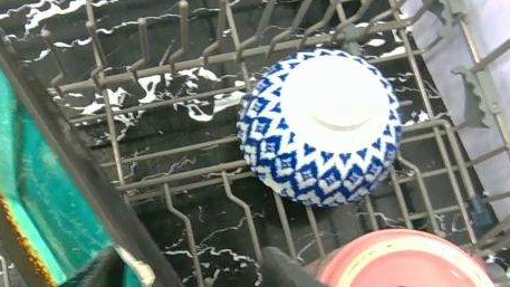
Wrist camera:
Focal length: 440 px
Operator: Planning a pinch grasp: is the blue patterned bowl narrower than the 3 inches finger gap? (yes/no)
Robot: No.
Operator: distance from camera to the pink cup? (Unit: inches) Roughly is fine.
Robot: 7
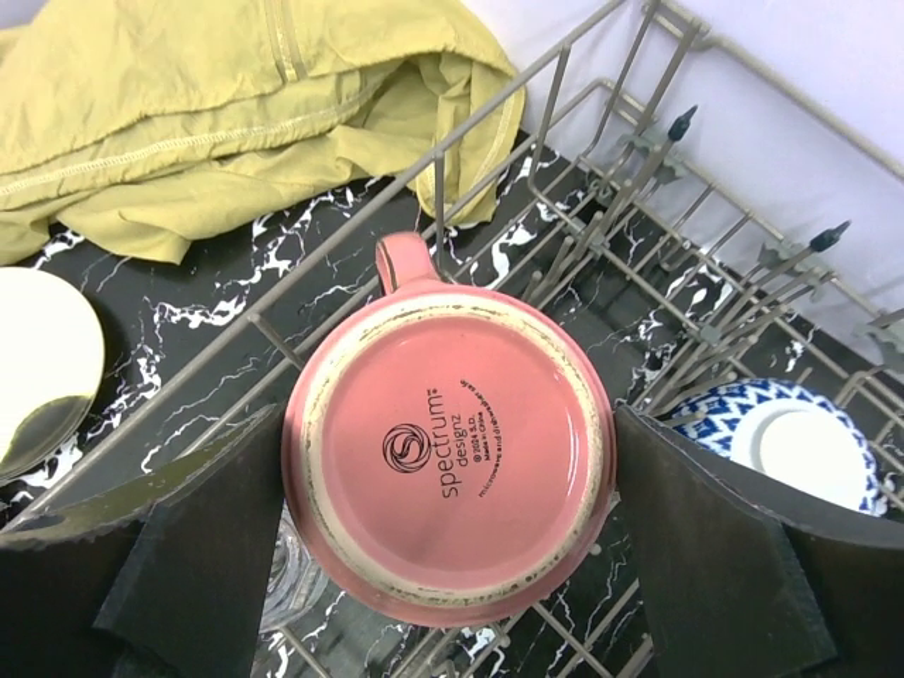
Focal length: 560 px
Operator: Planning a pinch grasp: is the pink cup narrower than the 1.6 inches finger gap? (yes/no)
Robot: No.
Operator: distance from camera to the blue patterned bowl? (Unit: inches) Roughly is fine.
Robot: 11
